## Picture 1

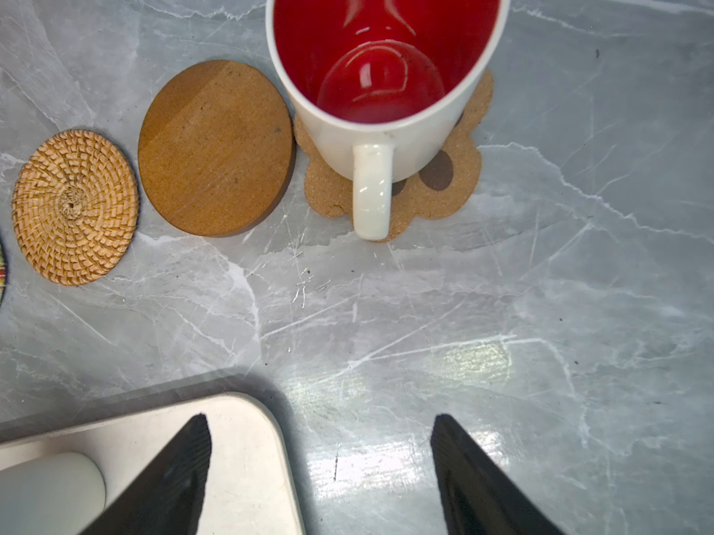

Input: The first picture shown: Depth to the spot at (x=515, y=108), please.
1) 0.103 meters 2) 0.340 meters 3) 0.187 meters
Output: 3)
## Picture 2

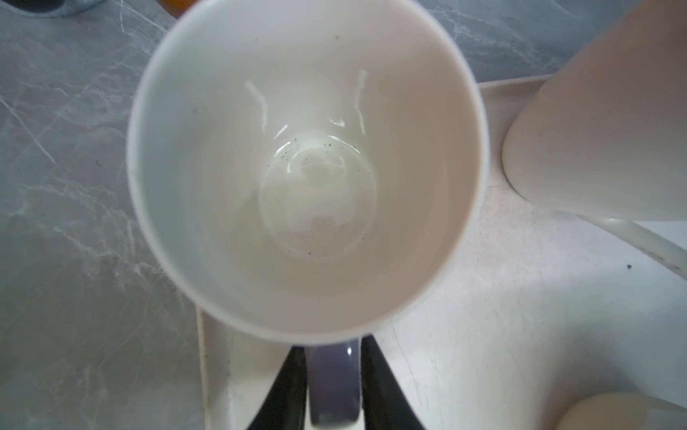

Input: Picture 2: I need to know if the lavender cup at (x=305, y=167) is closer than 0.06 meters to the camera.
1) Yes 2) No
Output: 2)
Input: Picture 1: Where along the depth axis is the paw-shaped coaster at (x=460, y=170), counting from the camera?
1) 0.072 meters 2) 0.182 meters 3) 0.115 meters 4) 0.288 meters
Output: 2)
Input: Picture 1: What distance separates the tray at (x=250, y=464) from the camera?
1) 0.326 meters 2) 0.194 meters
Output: 2)
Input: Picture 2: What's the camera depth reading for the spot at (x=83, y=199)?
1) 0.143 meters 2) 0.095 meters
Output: 1)
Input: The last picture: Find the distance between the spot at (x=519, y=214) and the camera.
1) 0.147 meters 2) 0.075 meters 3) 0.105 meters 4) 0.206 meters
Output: 1)
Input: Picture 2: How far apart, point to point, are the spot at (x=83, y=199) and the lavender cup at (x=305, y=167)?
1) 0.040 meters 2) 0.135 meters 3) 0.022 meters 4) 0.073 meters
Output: 2)
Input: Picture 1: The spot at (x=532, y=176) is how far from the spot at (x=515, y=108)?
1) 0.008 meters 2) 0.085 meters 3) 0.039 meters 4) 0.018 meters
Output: 3)
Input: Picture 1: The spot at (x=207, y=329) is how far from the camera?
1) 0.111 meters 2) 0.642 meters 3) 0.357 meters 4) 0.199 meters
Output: 4)
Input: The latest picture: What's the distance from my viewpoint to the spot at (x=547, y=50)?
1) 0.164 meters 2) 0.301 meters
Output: 1)
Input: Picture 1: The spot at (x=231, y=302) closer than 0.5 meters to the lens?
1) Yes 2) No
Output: 1)
